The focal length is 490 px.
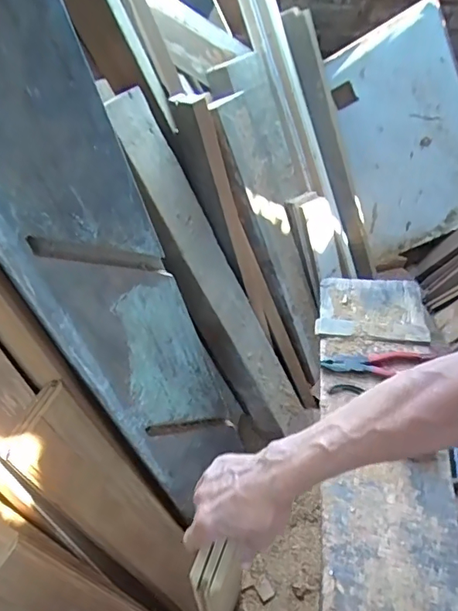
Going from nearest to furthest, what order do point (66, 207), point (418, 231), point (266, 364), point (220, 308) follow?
point (66, 207) < point (220, 308) < point (266, 364) < point (418, 231)

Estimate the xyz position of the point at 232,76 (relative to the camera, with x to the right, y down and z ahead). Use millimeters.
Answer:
(7, -489, 1035)

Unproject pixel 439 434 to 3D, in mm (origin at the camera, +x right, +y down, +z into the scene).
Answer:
(185, 113, 427)

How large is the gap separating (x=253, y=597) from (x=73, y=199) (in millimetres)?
904

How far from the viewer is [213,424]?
0.97 m

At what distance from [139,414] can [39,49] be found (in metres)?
0.53

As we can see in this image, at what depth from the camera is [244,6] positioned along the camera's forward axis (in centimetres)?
102.3

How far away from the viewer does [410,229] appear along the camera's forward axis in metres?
1.52

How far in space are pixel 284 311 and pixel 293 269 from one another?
0.11m

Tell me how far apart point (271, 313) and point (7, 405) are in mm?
683

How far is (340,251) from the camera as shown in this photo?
52.44 inches

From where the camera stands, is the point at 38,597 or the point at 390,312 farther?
the point at 390,312

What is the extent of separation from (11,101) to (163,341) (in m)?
0.41

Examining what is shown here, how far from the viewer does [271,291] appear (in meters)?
1.17

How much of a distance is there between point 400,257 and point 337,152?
0.49 m

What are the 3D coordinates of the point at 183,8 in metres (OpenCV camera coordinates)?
(-0.096, -0.633, 1.034)

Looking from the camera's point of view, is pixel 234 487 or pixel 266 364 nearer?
pixel 234 487

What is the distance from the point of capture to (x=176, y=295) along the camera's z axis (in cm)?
76.3

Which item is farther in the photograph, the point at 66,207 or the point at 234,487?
the point at 66,207

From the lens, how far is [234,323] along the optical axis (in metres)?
1.05

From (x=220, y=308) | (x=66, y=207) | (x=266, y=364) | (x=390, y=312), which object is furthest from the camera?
(x=266, y=364)

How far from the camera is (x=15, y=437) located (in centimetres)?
59.8

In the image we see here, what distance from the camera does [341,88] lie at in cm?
124.9
